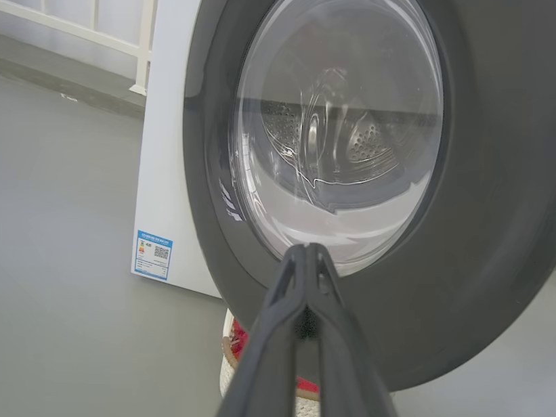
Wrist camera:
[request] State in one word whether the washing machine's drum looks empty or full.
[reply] Empty
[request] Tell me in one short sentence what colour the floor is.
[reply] The floor is grey.
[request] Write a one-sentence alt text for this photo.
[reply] A gripper points towards the round glass door of a front-loading washing machine.
[request] Is the point at column 112, row 369 nearer the camera than the point at column 1, row 50, or is it the reverse?
[reply] the point at column 112, row 369
[request] Is the point at column 43, row 164 in excess of 140 cm from the lens?
[reply] no
[request] In this picture, how far from the camera is the point at column 94, row 158 (cm)?
[reply] approx. 107.3 cm
[request] Report the depth value at the white railing at column 42, row 17. Use cm.
[reply] approx. 131.4 cm
